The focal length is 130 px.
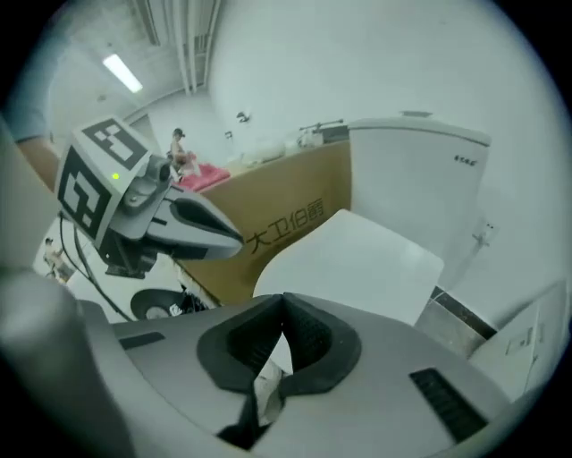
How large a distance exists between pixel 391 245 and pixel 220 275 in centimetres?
53.9

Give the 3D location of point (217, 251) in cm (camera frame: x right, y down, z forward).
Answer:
(-6.8, 2.6, 12.9)

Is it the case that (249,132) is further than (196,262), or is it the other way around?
(249,132)

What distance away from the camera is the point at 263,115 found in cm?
100.0

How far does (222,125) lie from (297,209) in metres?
3.02

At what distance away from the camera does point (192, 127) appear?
223.9cm

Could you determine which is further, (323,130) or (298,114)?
(298,114)

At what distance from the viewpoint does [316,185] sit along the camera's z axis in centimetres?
48.9

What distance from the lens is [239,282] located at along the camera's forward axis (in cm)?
49.9

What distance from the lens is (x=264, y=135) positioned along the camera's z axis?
1.15m

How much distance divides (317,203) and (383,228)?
26.2cm

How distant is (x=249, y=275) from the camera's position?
20.06 inches

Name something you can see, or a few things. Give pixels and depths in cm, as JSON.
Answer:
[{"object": "lid", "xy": [357, 264], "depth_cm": 29.2}]

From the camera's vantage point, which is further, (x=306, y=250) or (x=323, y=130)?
(x=323, y=130)

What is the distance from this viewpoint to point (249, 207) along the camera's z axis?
1.320 feet

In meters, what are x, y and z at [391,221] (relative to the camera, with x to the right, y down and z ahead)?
(0.310, -0.016, 0.334)

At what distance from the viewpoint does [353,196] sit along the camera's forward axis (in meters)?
0.43

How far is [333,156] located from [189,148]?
3.35 metres
